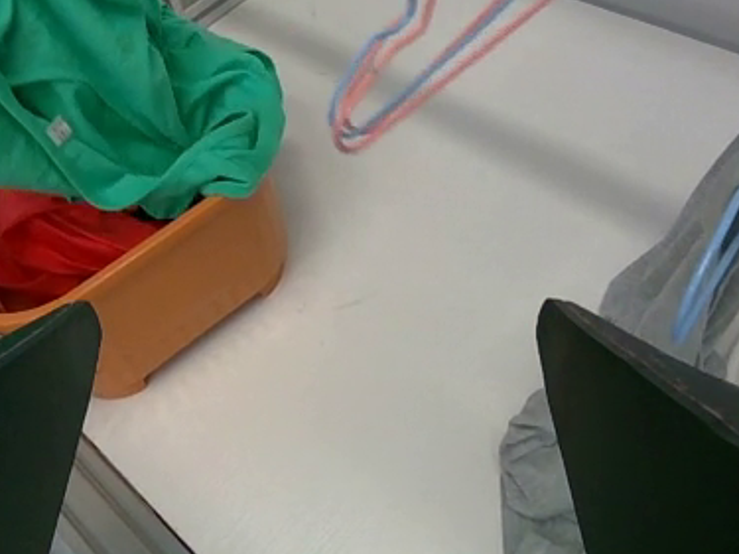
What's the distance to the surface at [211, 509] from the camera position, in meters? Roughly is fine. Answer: 0.59m from the camera.
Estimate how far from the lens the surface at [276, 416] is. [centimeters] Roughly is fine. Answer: Close to 63cm.
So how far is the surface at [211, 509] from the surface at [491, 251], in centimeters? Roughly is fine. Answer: 32cm or so.
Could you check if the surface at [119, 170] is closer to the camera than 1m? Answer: Yes.
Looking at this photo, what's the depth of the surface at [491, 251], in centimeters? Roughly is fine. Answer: About 70cm.
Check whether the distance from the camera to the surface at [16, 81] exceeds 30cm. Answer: Yes.
